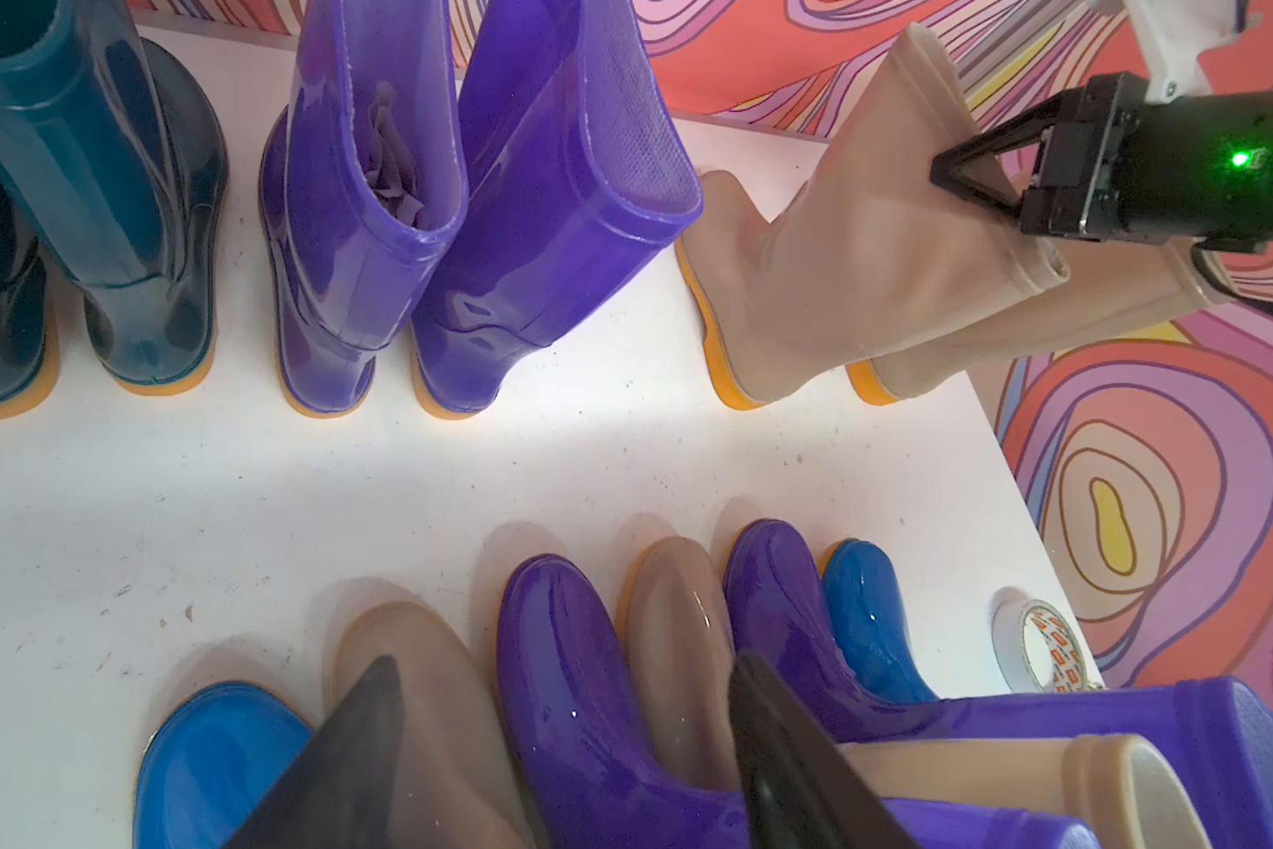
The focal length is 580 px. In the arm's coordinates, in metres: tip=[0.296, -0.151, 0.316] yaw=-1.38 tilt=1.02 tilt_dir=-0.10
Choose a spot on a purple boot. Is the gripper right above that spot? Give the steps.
Purple boot: at (582, 174)
Going straight down, the gripper lands at: (347, 689)
Offset right in the picture ≈ 0.023 m
Offset up in the picture ≈ 0.144 m
Picture right, in the arm's axes = (cos(yaw), sin(yaw)) = (cos(-1.38), sin(-1.38)) = (0.190, -0.982)
Picture up, in the arm's axes = (-sin(yaw), cos(yaw)) = (0.982, 0.190)
Move = offset right × picture right + offset up × picture up = 0.023 × (0.190, -0.982) + 0.144 × (0.982, 0.190) = (0.146, 0.005) m
Target = tip + move = (0.296, -0.151) + (0.146, 0.005) = (0.442, -0.146) m
Length of the move = √(0.146² + 0.005²) = 0.146 m
Lined up (within 0.02 m)? 0.146 ≥ 0.02, so no
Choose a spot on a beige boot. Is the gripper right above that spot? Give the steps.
Beige boot: at (883, 265)
Going straight down, the gripper lands at: (347, 689)
Offset right in the picture ≈ 0.275 m
Offset up in the picture ≈ 0.227 m
Picture right, in the arm's axes = (cos(yaw), sin(yaw)) = (cos(-1.38), sin(-1.38)) = (0.190, -0.982)
Picture up, in the arm's axes = (-sin(yaw), cos(yaw)) = (0.982, 0.190)
Move = offset right × picture right + offset up × picture up = 0.275 × (0.190, -0.982) + 0.227 × (0.982, 0.190) = (0.275, -0.227) m
Target = tip + move = (0.296, -0.151) + (0.275, -0.227) = (0.571, -0.378) m
Length of the move = √(0.275² + (-0.227)²) = 0.357 m
Lined up (within 0.02 m)? 0.357 ≥ 0.02, so no
